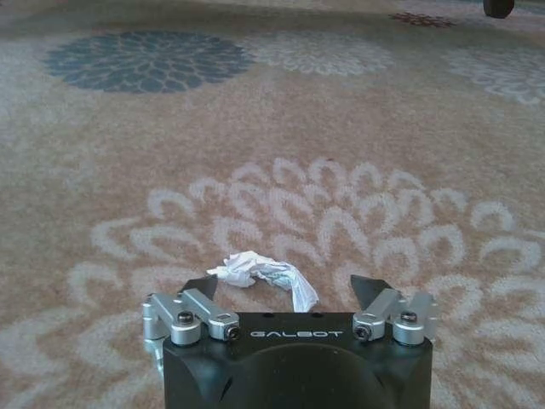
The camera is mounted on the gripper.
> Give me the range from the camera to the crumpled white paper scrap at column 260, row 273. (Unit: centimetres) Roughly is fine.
Maybe 24 centimetres.
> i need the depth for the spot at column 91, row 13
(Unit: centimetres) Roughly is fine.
Maybe 86 centimetres.
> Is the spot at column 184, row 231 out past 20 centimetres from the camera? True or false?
true
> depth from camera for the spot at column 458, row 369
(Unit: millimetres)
Its depth is about 204 millimetres.
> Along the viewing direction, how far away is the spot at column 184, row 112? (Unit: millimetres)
451 millimetres, roughly.
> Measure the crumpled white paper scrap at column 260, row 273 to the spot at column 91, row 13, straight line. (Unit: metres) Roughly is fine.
It's about 0.95 metres.
